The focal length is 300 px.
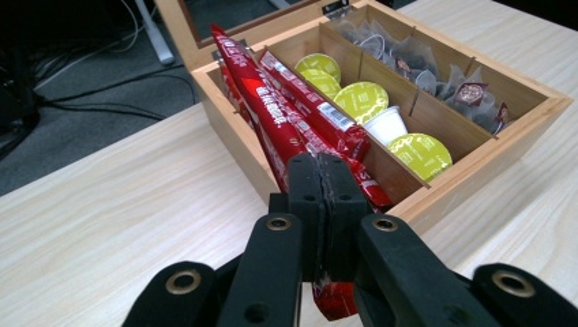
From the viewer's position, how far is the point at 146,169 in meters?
0.316

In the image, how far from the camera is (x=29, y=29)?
5.370 feet

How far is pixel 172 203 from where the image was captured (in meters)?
0.288

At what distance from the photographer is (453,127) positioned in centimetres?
23.7

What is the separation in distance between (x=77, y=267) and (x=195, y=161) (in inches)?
5.53

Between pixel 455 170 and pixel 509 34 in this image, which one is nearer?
pixel 455 170

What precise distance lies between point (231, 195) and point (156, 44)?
164.6 centimetres

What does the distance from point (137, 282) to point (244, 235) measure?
0.096 m

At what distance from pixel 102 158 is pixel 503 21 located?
1.890ft

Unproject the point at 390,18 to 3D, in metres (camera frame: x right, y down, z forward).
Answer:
(0.109, -0.157, 0.317)

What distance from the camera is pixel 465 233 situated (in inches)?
9.74

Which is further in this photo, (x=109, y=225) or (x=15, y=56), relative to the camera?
(x=15, y=56)

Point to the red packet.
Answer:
[273, 128]

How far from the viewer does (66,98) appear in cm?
145.1

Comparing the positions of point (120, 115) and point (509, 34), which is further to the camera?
point (120, 115)

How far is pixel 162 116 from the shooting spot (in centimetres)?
130.6

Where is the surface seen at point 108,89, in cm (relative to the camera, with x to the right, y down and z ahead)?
(-90.3, -37.3, 146.8)

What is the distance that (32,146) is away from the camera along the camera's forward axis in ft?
4.154
